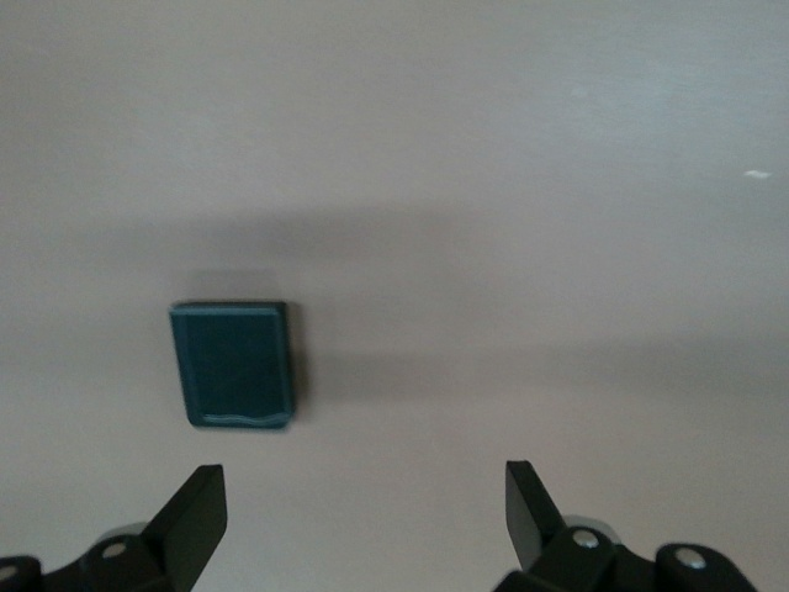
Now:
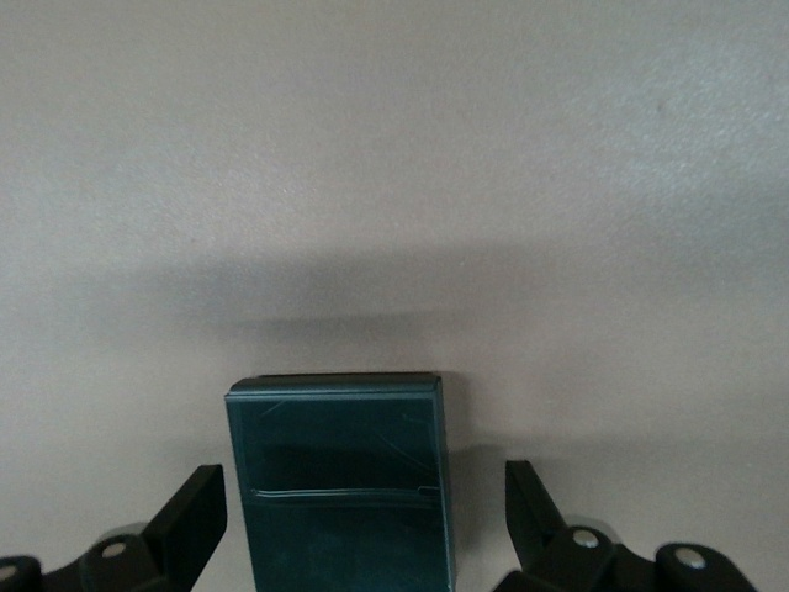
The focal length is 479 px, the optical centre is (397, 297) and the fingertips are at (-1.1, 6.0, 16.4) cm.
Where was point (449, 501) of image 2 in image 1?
[290, 375]
